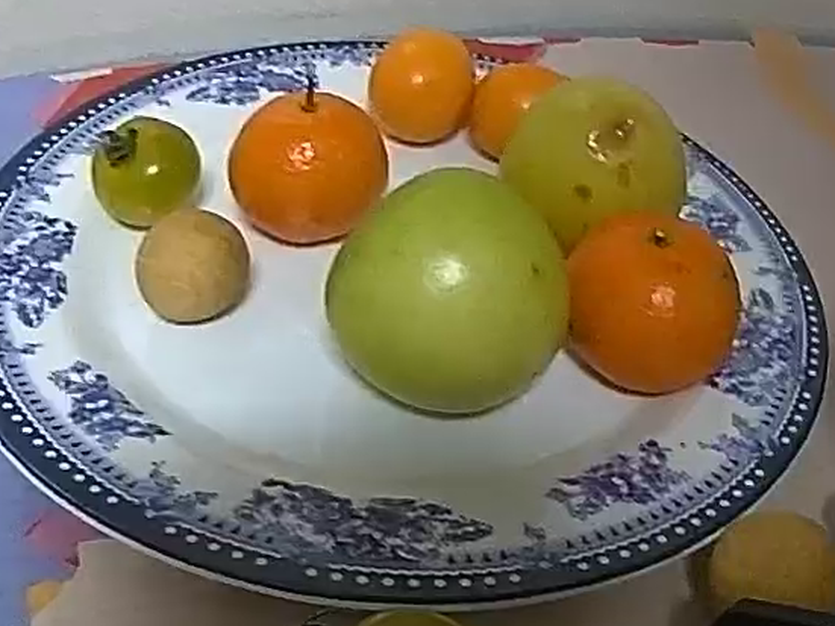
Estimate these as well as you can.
Question: Dragging the small tan round fruit at pixel (190, 261) to the right in the image: away from the centre or toward the centre?
Answer: Toward the centre.

Question: Would shifting the orange at pixel (653, 288) to the right, in the camera's view, reduce its clearance from the small tan round fruit at pixel (190, 261)?
Answer: No.

